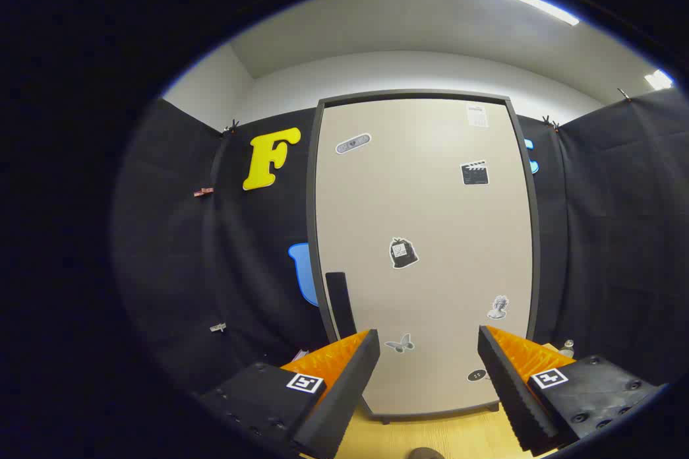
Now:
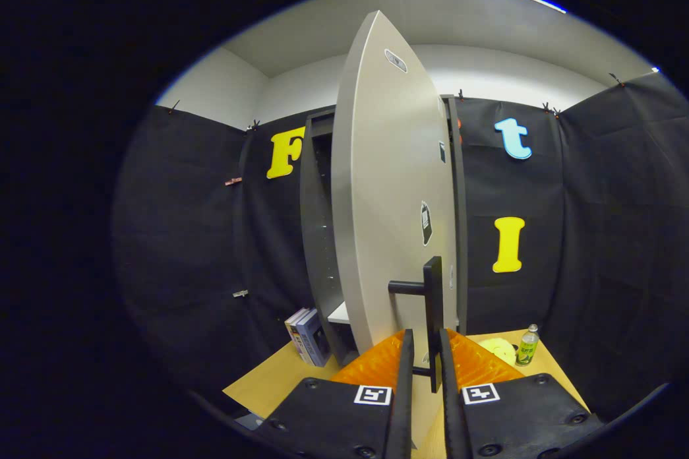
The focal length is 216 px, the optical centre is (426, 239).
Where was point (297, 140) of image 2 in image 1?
[282, 144]
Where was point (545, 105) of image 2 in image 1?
[546, 119]
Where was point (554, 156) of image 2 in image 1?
[556, 171]
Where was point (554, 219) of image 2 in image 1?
[559, 233]
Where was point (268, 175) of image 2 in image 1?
[245, 186]
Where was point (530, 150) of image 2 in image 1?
[537, 164]
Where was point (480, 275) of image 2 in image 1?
hidden
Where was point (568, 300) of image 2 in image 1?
[575, 311]
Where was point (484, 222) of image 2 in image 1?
hidden
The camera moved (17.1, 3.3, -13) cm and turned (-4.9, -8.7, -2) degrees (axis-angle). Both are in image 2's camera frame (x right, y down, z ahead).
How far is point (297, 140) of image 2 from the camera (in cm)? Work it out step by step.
Match in image 1: (282, 144)
Lens distortion: too large to triangulate
Depth ≈ 89.7 cm
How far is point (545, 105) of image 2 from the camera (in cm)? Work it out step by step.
Match in image 1: (546, 119)
Lens distortion: too large to triangulate
Depth ≈ 92.5 cm
